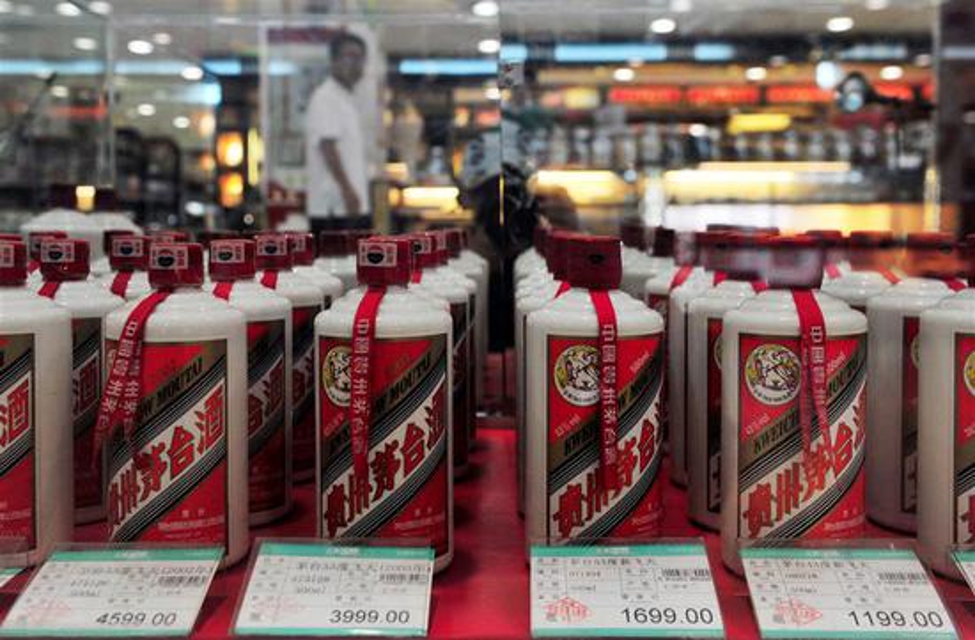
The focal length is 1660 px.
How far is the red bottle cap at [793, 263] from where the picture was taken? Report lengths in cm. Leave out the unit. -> 95.9
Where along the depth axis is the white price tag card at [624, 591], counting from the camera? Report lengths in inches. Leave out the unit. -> 34.6
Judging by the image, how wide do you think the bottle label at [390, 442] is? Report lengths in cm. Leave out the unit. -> 7.4
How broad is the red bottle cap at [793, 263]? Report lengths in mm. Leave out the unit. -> 31
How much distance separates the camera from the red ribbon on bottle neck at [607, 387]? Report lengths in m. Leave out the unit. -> 0.948
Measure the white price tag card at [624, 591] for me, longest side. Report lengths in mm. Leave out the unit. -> 98
